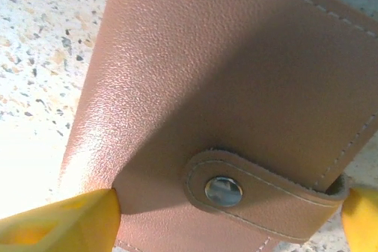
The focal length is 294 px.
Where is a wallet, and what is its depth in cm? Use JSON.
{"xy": [239, 85], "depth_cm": 6.8}
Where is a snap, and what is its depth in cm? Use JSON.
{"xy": [223, 190], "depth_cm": 7.6}
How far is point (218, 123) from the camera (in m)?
0.073
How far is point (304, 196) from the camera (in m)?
0.076
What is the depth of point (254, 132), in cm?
7.2
